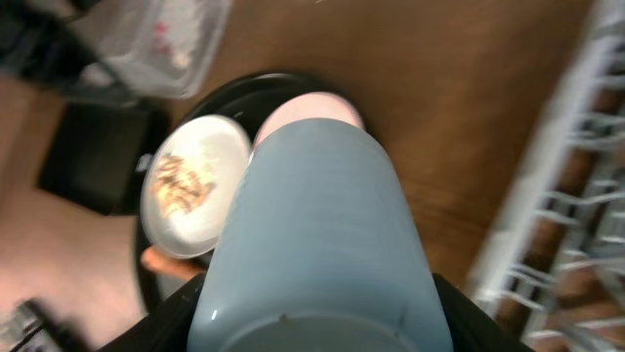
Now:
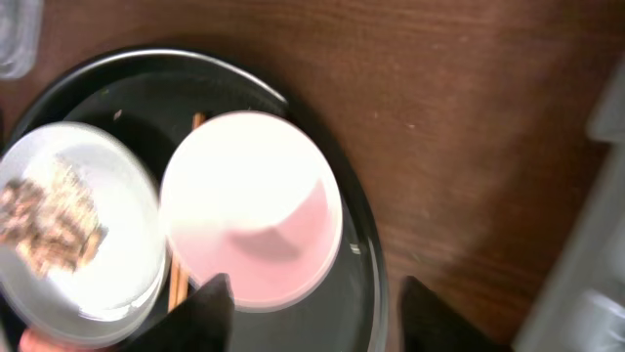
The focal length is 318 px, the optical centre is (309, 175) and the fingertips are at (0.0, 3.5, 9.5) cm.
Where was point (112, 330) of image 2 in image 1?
[200, 249]
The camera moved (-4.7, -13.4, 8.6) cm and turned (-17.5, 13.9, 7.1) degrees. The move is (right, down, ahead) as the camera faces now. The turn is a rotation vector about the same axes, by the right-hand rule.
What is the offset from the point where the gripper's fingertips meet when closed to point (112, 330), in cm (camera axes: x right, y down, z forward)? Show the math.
Same point in image 1: (200, 249)
Lens distortion: small
With the camera's turn undone = (200, 249) rotated by (17.5, -13.9, -7.1) degrees = (114, 172)
Shift in y = 172 - 330 = -158 px
Pixels from centre = 172 - 175 = -3 px
Depth = (focal length × move down - pixels from centre × move ahead) / shift = (318 × (-13.4) - (-3) × 8.6) / (-158) = (-4261.2 - (-25.8)) / (-158) = -4235.4 / (-158) = 26.8 cm
Right of the camera ≈ -16.8 cm
Down from the camera ≈ 13.3 cm
From the fingertips = (right, down, depth) - fingertips = (-16.8, 13.3, 26.8) - (0.0, 3.5, 9.5) = (-16.8, 9.8, 17.3) cm
Between the fingers? no
